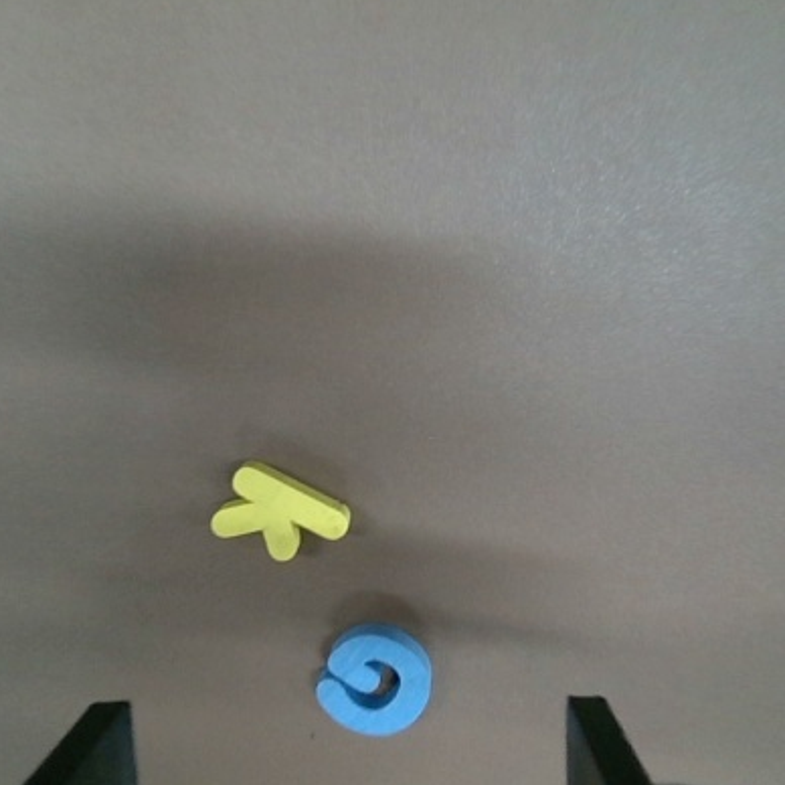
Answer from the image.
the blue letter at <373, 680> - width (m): 0.031
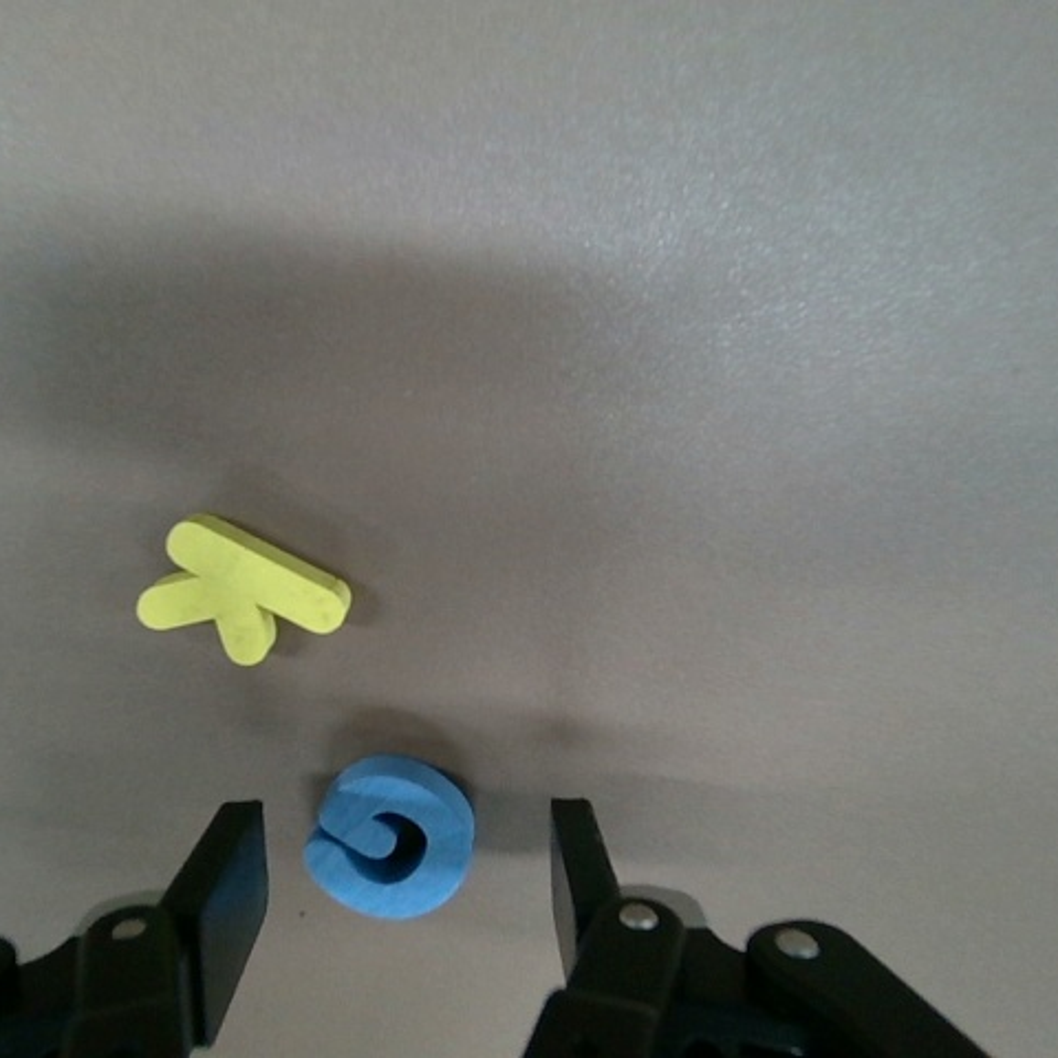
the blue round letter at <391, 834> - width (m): 0.030
